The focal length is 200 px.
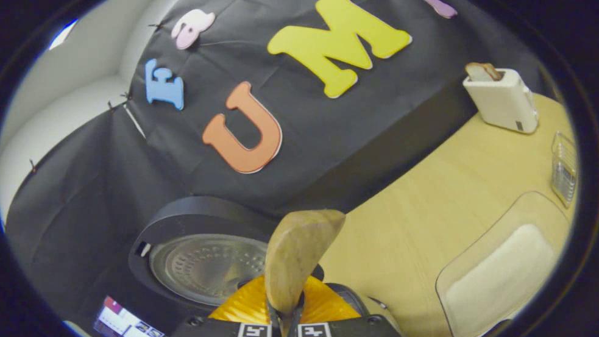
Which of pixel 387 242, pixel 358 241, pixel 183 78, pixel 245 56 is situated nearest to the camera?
pixel 387 242

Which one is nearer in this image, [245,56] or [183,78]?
[245,56]

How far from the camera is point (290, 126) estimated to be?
2.200 feet

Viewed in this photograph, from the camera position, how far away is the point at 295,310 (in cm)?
7.8

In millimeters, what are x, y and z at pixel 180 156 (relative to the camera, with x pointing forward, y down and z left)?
(836, -83, 560)

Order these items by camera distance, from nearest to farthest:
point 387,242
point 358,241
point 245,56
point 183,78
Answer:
point 387,242
point 358,241
point 245,56
point 183,78

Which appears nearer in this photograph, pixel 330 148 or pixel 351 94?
pixel 351 94

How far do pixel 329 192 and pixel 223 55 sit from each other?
723mm

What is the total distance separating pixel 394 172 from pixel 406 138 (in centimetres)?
14.5

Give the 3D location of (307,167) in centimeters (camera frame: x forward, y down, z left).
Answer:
(71.2, -0.6, -2.9)

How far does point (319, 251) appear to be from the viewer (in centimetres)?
9.2

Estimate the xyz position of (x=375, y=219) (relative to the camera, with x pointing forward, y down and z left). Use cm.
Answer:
(55.7, 16.3, -23.1)

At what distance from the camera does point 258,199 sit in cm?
83.7

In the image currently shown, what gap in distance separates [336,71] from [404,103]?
0.230 metres

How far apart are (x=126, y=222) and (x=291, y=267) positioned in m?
0.938

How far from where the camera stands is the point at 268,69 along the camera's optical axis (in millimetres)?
603

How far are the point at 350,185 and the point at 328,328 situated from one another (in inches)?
26.85

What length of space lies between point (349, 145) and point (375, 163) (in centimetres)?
11.1

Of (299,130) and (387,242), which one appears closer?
(387,242)

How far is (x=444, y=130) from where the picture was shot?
1.762 ft

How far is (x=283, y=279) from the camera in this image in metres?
0.084

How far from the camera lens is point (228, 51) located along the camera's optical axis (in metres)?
0.598

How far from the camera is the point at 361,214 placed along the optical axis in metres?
0.628
